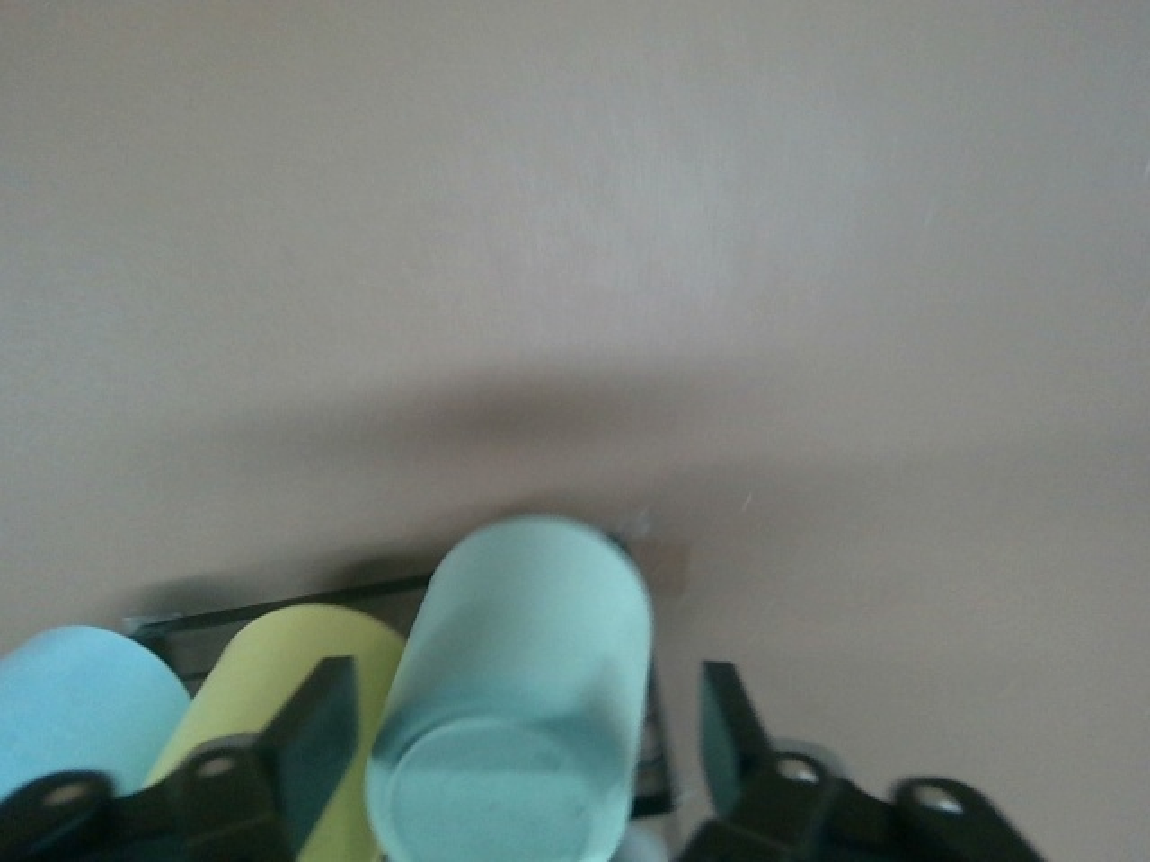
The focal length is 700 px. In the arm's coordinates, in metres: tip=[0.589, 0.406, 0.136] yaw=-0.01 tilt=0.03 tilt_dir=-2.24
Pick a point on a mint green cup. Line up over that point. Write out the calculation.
Mint green cup: pixel (518, 692)
Where the gripper would land: (533, 686)
Error right in the picture ≈ -0.003 m
Error up in the picture ≈ 0.005 m
Picture right, in the arm's axes = (cos(yaw), sin(yaw)) = (cos(-0.01), sin(-0.01)) = (1.000, -0.010)
Picture up, in the arm's axes = (-sin(yaw), cos(yaw)) = (0.010, 1.000)
Move = error right × picture right + error up × picture up = -0.003 × (1.000, -0.010) + 0.005 × (0.010, 1.000) = (-0.003, 0.005) m
Target = tip + move = (0.589, 0.406) + (-0.003, 0.005) = (0.586, 0.411) m
Length of the move = √((-0.003)² + 0.005²) = 0.006 m
Already lined up (within 0.02 m)? 0.006 < 0.02, so yes
